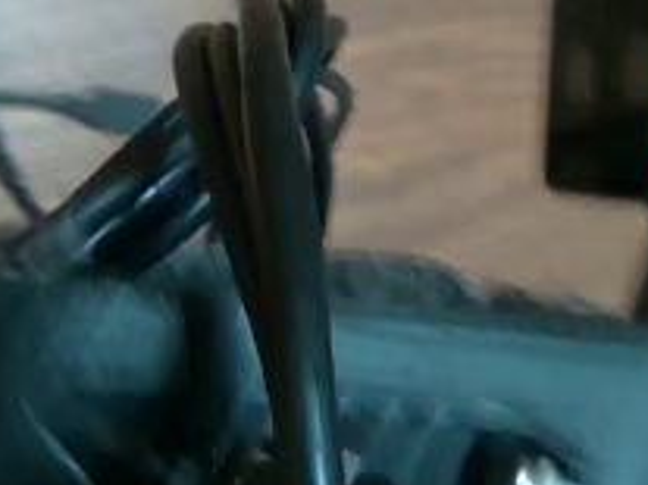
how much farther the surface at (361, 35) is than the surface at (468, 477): 29.9 cm
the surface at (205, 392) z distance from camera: 10.3 cm
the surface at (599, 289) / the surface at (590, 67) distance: 32.9 cm
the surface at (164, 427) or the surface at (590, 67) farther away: the surface at (590, 67)
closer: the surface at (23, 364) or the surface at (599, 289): the surface at (23, 364)
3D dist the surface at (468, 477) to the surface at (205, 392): 2.8 cm
